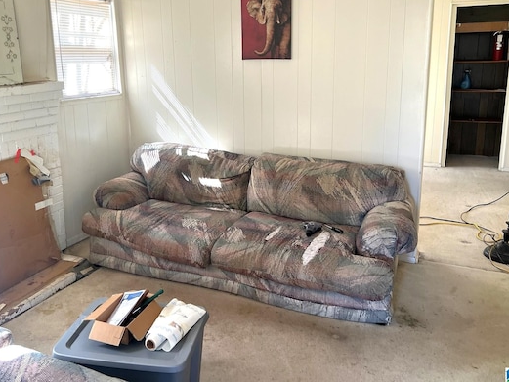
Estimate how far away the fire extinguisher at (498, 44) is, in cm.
592.2
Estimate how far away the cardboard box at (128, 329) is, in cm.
177.2
